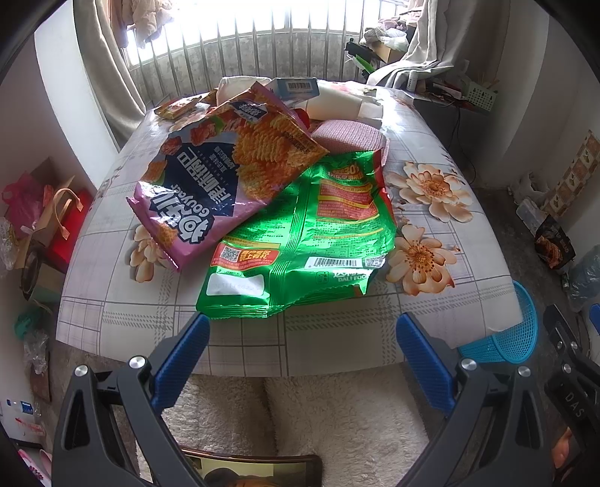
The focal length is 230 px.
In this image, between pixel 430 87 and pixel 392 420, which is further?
pixel 430 87

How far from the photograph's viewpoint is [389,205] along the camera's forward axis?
215 mm

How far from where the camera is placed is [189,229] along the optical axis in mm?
208

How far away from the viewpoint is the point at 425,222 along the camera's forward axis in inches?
9.98

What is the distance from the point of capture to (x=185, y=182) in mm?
222

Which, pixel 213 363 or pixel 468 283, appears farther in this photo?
pixel 468 283

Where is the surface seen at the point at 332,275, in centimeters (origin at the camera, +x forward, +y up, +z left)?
(14.9, -1.5, -2.1)

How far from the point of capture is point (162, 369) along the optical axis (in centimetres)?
6.6

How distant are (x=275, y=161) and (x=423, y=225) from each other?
0.621 feet

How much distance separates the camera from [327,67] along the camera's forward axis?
1.604 meters

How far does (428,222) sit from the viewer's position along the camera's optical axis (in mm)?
254

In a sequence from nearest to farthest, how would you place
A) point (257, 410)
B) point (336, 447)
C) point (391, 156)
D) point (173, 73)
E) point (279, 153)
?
1. point (336, 447)
2. point (257, 410)
3. point (279, 153)
4. point (391, 156)
5. point (173, 73)

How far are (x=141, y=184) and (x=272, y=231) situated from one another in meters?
0.167

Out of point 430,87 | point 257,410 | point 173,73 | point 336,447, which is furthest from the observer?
point 173,73

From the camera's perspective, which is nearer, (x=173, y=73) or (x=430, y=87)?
(x=430, y=87)

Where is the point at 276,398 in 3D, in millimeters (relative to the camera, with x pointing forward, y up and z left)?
(192, -142, 23)

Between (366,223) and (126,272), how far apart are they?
276 millimetres

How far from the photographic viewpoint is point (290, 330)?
19.2 cm

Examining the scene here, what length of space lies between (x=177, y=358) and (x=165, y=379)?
0.013m

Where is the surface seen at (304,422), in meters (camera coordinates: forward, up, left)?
(0.173, -0.159, -0.005)

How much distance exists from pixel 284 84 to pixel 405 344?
311mm

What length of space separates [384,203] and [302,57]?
2.123 m

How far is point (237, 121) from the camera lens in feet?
0.759
